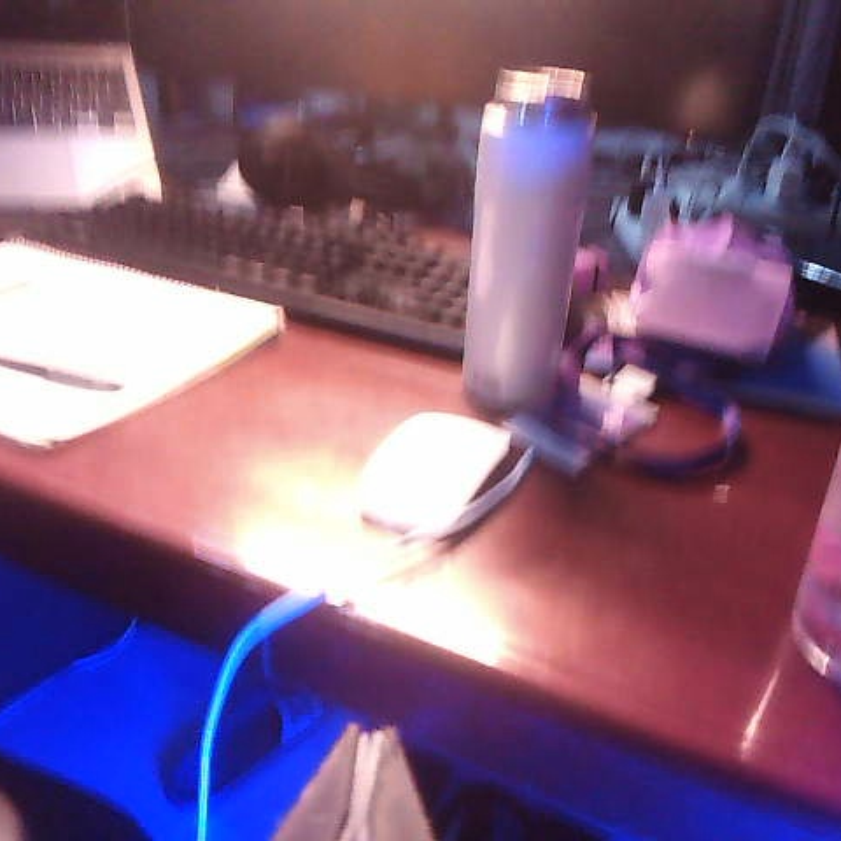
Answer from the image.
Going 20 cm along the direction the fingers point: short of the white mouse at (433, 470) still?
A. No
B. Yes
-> B
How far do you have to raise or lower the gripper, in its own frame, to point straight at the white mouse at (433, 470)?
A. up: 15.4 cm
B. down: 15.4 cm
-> B
